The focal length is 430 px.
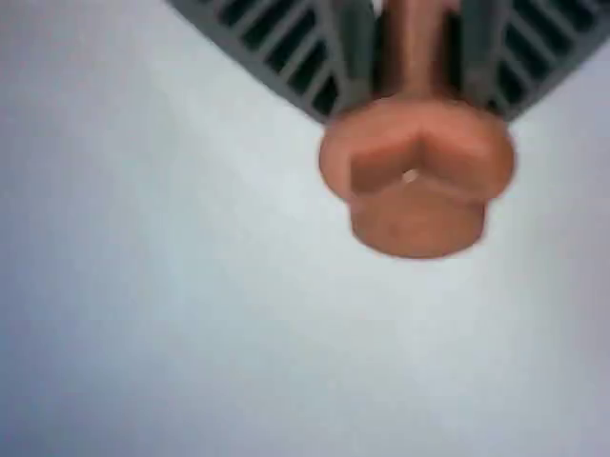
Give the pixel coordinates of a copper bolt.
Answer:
[416,175]

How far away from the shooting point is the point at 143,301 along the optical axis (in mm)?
196

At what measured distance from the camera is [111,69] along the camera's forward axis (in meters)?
0.165

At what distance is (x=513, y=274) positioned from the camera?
0.585 ft

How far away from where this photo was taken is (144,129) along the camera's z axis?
171 millimetres

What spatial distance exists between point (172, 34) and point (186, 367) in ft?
0.477

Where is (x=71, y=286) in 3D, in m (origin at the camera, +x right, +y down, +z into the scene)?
(-0.106, 0.026, 0.197)

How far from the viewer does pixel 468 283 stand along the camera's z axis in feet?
0.595

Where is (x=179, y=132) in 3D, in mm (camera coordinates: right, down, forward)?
(-49, -38, 171)

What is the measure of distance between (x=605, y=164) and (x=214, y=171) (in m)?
0.150

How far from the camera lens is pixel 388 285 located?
184 mm

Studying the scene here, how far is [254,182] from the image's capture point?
17.5 centimetres

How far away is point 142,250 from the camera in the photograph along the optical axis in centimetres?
18.8

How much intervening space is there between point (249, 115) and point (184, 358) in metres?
0.117

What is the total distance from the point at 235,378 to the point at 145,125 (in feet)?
0.397
